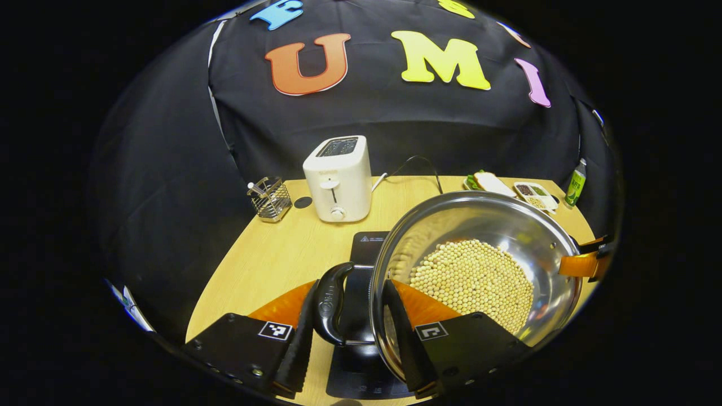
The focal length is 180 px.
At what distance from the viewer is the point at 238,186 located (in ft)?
1.909

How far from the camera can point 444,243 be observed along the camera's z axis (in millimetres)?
219

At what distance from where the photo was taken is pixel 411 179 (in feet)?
1.763

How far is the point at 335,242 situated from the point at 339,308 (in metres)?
0.247

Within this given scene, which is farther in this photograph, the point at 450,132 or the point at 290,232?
the point at 450,132

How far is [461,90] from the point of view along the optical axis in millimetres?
398

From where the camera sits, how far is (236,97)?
41.7cm

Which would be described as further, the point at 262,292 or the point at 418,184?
the point at 418,184

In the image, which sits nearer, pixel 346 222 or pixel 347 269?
pixel 347 269

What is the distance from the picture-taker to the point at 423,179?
53.1cm

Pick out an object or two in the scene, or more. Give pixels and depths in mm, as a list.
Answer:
- table [271,259]: 313 mm
- cooktop [361,316]: 178 mm
- toaster [338,177]: 322 mm
- pot [479,265]: 184 mm

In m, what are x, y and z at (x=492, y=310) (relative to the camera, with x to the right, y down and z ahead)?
(0.149, 0.134, 0.126)

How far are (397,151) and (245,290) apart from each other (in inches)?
23.08

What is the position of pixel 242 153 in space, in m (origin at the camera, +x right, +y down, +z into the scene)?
(-0.446, -0.226, 0.553)

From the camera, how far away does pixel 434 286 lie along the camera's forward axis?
0.172 meters

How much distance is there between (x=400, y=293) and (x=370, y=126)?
0.529 m

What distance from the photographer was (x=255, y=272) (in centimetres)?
28.4

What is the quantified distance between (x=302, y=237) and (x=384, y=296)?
0.283 m
